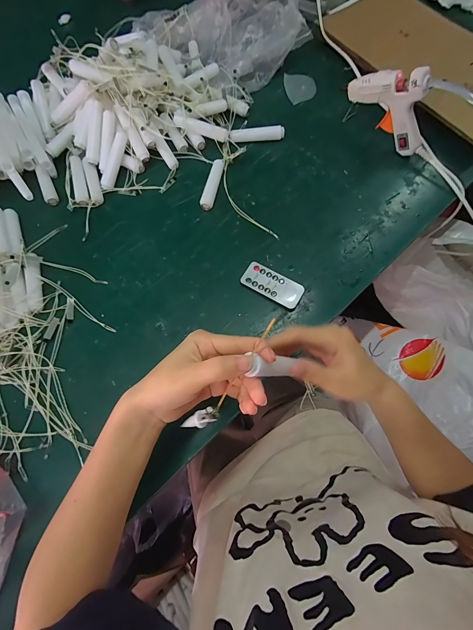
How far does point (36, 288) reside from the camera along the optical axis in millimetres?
413

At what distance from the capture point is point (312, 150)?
48.5 centimetres

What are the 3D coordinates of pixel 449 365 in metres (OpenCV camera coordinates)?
(0.397, 0.094, 0.541)

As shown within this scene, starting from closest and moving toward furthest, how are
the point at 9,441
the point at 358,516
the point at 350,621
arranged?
1. the point at 350,621
2. the point at 358,516
3. the point at 9,441

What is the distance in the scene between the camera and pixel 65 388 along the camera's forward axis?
372 millimetres

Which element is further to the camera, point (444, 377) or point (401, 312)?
point (401, 312)

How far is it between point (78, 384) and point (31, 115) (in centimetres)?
46.8

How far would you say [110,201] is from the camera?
18.37 inches

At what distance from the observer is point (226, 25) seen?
0.495 m

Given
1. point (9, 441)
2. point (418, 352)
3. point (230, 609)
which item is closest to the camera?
point (230, 609)

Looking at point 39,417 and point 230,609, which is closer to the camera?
point 230,609

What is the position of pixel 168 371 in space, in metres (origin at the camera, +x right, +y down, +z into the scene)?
(-0.056, 0.046, 0.241)

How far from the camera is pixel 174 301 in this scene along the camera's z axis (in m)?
0.405

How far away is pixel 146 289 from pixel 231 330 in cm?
13.7

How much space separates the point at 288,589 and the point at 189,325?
0.921 feet

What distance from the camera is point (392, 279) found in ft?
2.025

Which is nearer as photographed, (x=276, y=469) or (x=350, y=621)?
(x=350, y=621)

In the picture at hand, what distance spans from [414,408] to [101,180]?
0.535 metres

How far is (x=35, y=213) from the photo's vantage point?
1.550ft

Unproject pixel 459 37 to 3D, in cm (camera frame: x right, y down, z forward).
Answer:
(39.8, -49.7, 51.6)

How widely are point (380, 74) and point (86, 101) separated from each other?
1.464ft

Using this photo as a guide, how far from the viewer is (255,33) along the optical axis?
0.517 meters

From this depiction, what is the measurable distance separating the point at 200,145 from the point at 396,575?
1.887 feet
